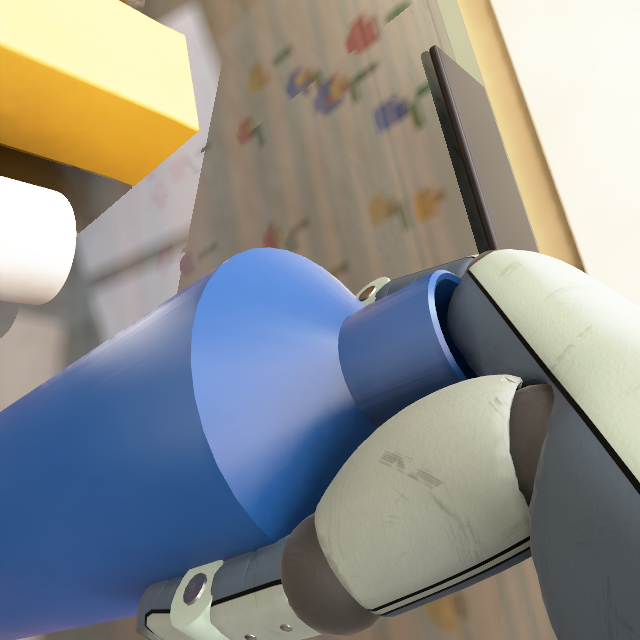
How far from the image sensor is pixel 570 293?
9.2cm

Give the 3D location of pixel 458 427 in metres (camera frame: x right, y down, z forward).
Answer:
(0.018, 0.014, 0.079)

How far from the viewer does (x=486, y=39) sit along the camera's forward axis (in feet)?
6.01

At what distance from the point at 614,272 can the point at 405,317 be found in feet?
5.05

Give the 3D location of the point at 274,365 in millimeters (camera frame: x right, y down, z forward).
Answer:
(-8, 8, 107)

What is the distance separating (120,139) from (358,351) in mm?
204

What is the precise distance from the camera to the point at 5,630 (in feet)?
0.56

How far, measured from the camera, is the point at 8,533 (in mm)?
140

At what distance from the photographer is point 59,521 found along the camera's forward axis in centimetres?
12.8

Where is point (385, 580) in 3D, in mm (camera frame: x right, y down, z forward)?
(9, 36, 83)

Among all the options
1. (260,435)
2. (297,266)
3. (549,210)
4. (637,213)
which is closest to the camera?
(260,435)

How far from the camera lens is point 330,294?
0.410 feet

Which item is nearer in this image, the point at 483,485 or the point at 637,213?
the point at 483,485

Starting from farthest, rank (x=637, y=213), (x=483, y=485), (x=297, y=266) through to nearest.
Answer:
(x=637, y=213)
(x=297, y=266)
(x=483, y=485)

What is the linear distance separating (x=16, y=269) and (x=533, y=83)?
5.675 ft

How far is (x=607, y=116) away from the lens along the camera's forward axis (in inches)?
59.94

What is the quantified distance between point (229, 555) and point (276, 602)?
1.8 cm

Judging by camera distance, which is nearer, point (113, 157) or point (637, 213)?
point (113, 157)

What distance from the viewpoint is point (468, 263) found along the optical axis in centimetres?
12.7

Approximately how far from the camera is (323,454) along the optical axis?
10.6cm

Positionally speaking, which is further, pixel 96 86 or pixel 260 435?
pixel 96 86

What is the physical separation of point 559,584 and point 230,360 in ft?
0.20

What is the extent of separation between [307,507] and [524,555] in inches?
1.52
